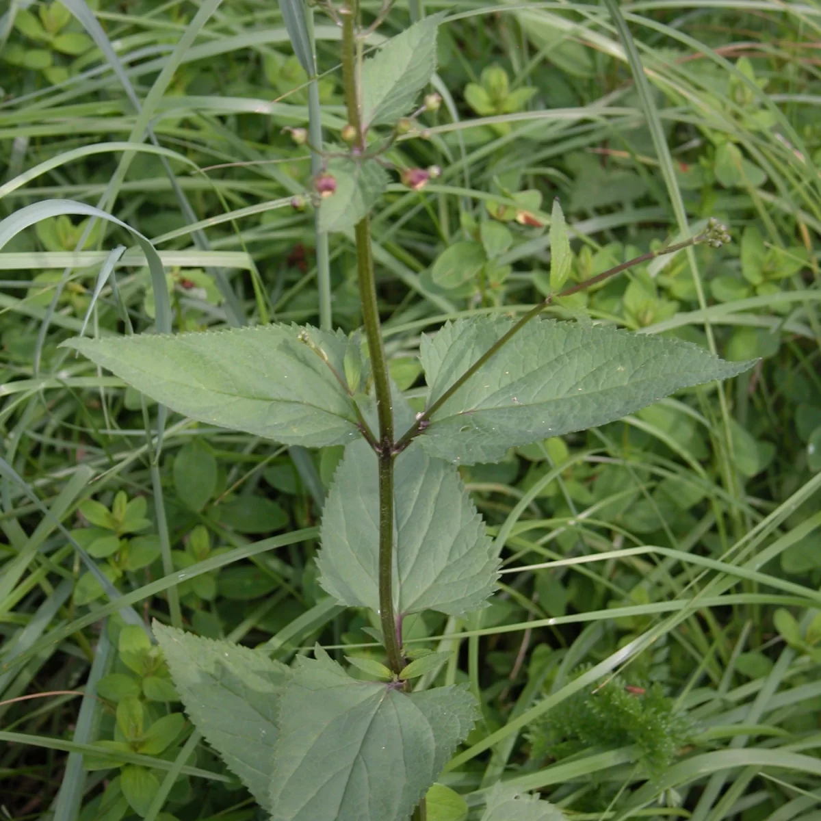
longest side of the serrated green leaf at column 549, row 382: 3.1 inches
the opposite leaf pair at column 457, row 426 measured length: 6.4 inches
